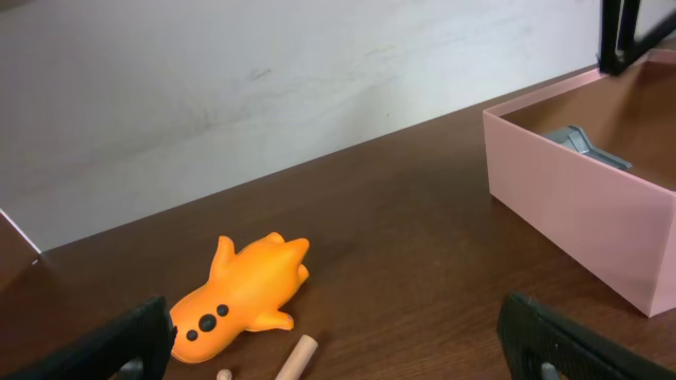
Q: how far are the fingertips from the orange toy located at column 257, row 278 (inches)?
roughly 9.1 in
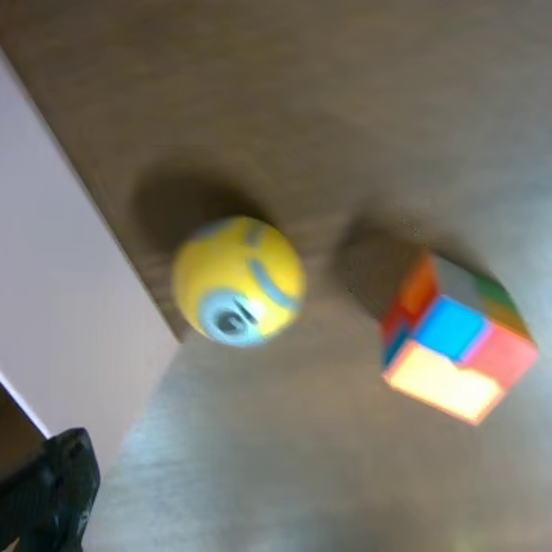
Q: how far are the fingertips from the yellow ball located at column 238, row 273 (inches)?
roughly 4.8 in
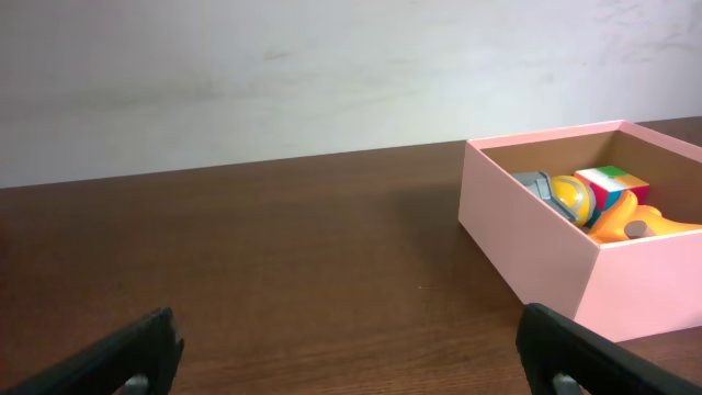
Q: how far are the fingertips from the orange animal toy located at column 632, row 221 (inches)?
roughly 11.7 in
